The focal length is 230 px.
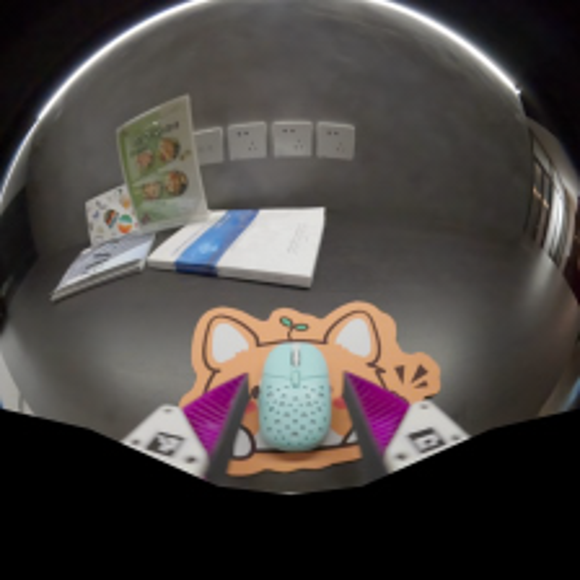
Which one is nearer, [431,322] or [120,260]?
[431,322]

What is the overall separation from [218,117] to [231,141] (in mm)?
74

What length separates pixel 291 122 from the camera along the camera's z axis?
0.41 m

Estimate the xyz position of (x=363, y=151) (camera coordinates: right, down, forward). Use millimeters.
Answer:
(170, -320, 435)

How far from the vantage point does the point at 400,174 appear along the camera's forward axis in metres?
0.46

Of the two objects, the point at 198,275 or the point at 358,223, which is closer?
the point at 198,275

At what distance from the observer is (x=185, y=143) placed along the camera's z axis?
0.36 metres

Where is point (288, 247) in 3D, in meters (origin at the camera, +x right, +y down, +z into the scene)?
(-0.003, -0.065, 0.349)

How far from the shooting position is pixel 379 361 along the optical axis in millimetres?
206

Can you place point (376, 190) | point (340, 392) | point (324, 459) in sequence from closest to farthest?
1. point (324, 459)
2. point (340, 392)
3. point (376, 190)

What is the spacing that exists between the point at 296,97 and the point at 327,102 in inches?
2.78

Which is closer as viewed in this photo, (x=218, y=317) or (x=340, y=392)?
(x=340, y=392)

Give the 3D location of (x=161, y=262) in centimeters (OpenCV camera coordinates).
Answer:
(-22.4, -4.6, 34.8)

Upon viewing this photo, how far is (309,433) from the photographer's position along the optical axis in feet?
0.43

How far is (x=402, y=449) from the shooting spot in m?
0.06

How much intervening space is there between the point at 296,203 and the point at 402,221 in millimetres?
276

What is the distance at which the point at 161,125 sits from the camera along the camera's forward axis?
0.32 m

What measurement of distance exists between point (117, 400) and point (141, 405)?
0.114 feet

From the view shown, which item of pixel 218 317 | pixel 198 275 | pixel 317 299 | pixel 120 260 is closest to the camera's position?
pixel 218 317

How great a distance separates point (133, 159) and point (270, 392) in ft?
1.84

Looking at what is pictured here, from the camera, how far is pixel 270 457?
0.452 feet

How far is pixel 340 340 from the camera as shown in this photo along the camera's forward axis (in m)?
0.23

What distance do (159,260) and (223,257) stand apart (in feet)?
0.42
